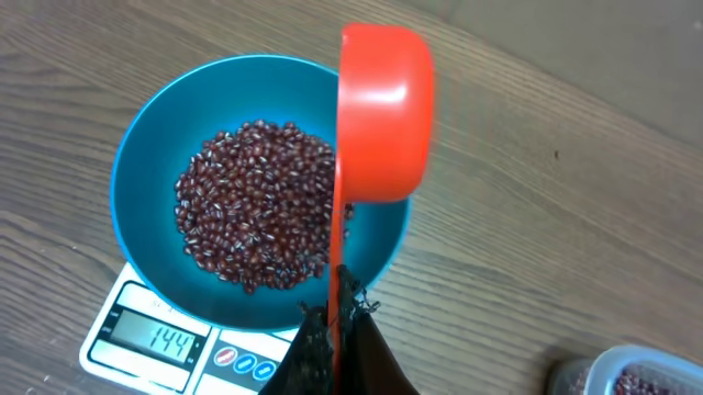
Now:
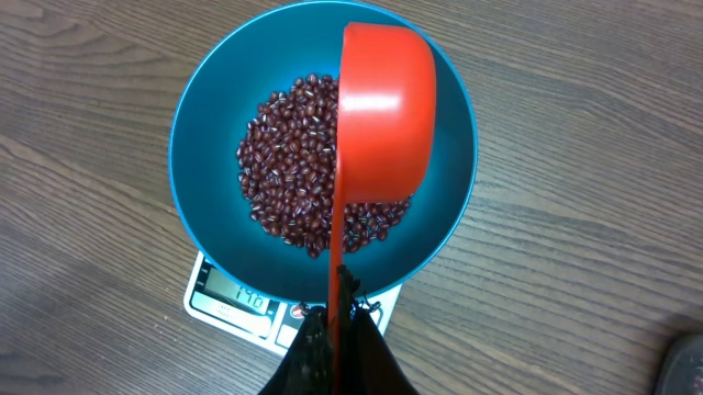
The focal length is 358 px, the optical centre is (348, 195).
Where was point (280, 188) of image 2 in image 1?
[221, 221]
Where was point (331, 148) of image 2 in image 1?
[276, 186]
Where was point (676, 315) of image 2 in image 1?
[551, 347]
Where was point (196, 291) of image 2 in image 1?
[99, 339]
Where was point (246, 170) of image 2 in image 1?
[184, 203]
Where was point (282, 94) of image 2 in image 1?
[229, 134]
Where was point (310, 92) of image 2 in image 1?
[257, 135]
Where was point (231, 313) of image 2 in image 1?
[141, 364]
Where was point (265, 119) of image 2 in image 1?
[210, 154]
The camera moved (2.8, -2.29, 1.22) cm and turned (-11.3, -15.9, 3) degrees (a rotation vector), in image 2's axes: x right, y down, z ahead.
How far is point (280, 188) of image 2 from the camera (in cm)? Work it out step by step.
Same point in image 1: (221, 221)
Lens distortion: small
Without the rotation = (221, 221) rotated by (11.3, 15.9, -3) degrees = (325, 154)
Disparity in x = 325 - 280 = 45 px
Pixels from centre = 325 - 348 = -23 px
Depth = (focal length * move right - pixels from centre * move ahead) / disparity = (358 * 2.8 - (-23) * 1.22) / 45 = (1002.4 - (-28.06)) / 45 = 1030.46 / 45 = 22.9 cm
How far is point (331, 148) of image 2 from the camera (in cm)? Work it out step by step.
Same point in image 1: (276, 186)
Lens distortion: small
Without the rotation = (276, 186) rotated by (11.3, 15.9, -3) degrees = (374, 116)
Disparity in x = 374 - 331 = 43 px
Pixels from centre = 374 - 348 = 26 px
Depth = (focal length * move right - pixels from centre * move ahead) / disparity = (358 * 2.8 - 26 * 1.22) / 43 = (1002.4 - 31.72) / 43 = 970.68 / 43 = 22.6 cm
